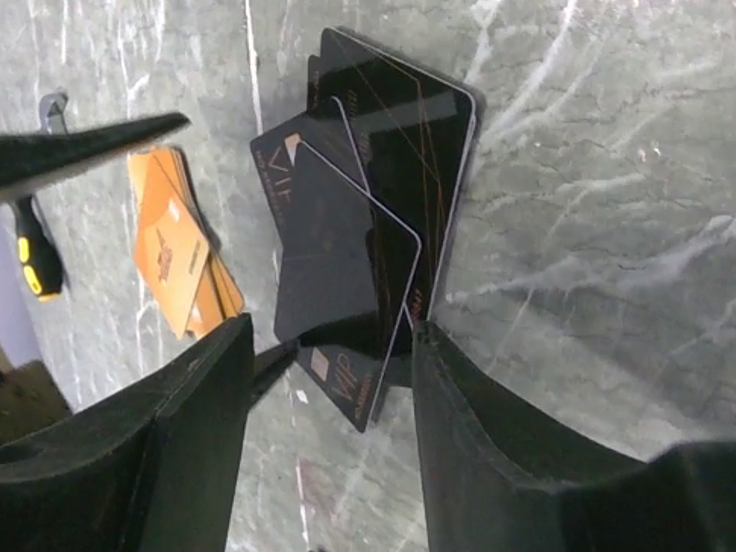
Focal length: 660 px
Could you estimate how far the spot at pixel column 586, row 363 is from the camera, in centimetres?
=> The spot at pixel column 586, row 363 sits about 14.7 centimetres away.
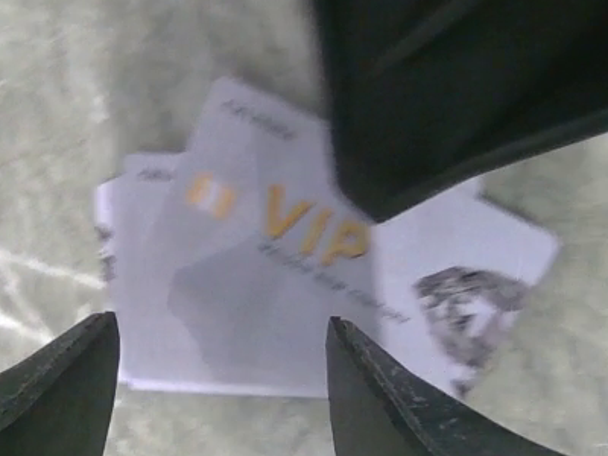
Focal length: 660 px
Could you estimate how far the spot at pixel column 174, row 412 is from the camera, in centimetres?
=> The spot at pixel column 174, row 412 sits about 17.7 centimetres away.
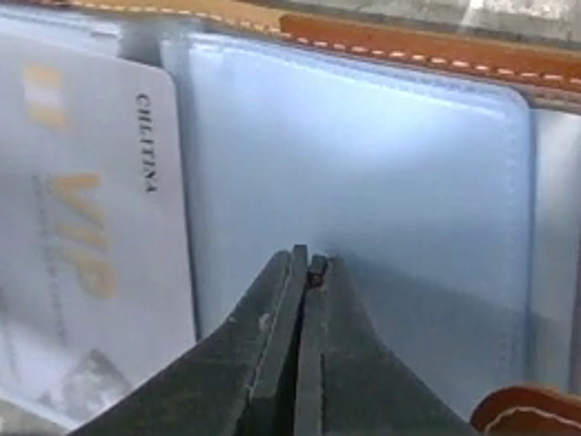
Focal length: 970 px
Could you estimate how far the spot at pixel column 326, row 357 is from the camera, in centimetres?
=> The spot at pixel column 326, row 357 sits about 9.9 centimetres away.
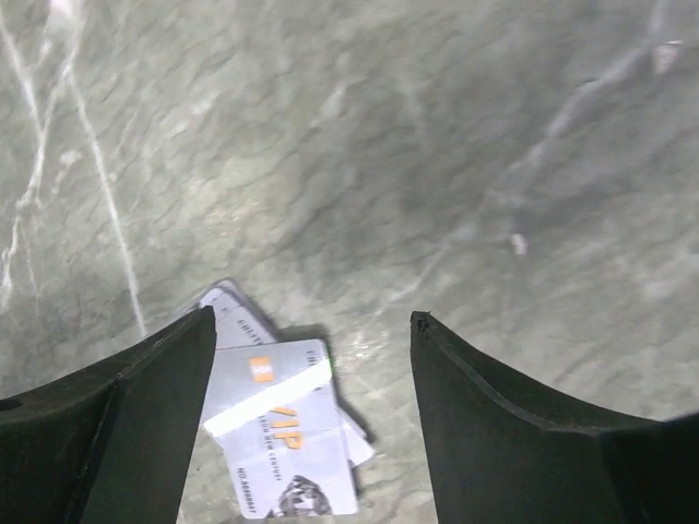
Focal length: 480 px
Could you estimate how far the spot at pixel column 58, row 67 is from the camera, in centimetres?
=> The spot at pixel column 58, row 67 sits about 17.1 centimetres away.
